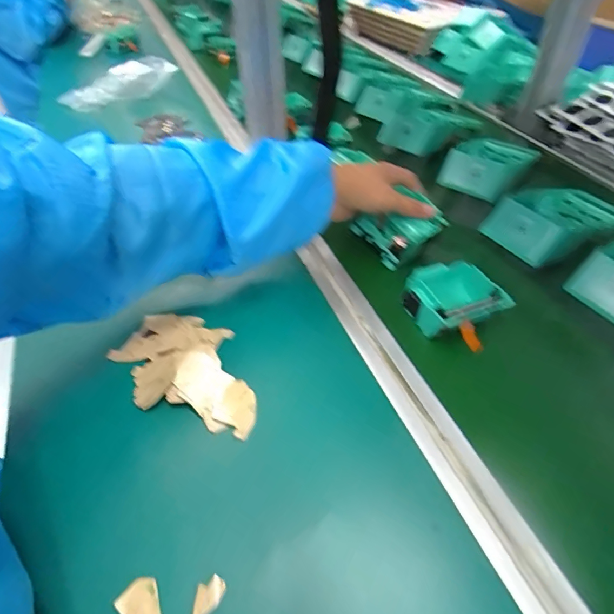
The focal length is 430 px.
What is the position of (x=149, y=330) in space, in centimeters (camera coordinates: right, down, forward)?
(-15.3, 2.3, 42.2)

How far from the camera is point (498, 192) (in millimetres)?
530

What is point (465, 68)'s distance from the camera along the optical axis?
856 millimetres

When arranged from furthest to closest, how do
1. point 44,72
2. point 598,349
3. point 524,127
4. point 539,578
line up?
point 44,72
point 524,127
point 598,349
point 539,578

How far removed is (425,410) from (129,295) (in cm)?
27.0

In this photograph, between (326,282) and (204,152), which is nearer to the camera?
(204,152)

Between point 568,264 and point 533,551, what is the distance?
28.7cm

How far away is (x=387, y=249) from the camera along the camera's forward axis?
483 millimetres

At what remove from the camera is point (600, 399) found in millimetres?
361

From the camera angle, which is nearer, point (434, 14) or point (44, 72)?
point (434, 14)

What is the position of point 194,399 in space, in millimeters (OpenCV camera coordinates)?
(-92, 76, 356)

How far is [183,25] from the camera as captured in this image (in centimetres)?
118.7

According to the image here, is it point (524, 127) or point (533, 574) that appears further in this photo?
point (524, 127)

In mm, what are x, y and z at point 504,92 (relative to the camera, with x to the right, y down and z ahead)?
(360, -392, 793)

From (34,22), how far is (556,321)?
1.393 m

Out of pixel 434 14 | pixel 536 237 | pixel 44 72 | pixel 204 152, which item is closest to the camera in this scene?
pixel 204 152

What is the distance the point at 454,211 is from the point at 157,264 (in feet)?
1.304

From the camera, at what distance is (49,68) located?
1.146 m

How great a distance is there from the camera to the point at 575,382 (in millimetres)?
375

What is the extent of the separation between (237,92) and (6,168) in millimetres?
609

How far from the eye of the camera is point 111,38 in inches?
42.32

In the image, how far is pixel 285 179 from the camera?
1.289 feet

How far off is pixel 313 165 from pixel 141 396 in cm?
25.5
